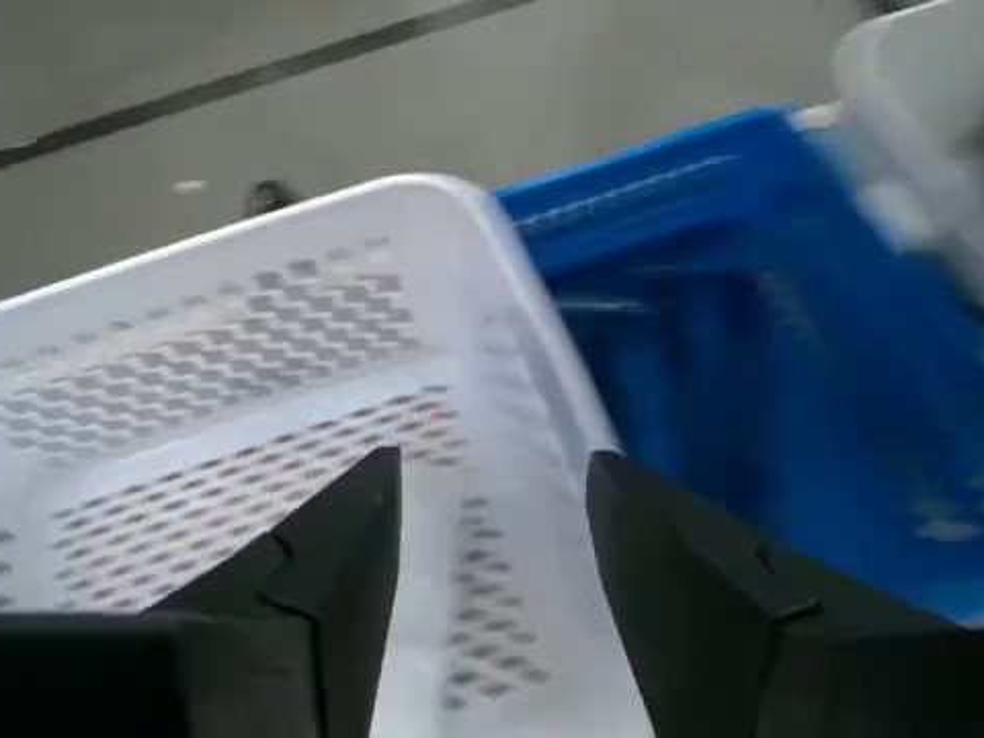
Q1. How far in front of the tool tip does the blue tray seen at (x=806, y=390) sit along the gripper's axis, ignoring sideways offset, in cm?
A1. around 11.1 centimetres

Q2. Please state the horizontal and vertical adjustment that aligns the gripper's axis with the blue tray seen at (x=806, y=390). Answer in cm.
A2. 11.4 centimetres to the right, then 2.5 centimetres down

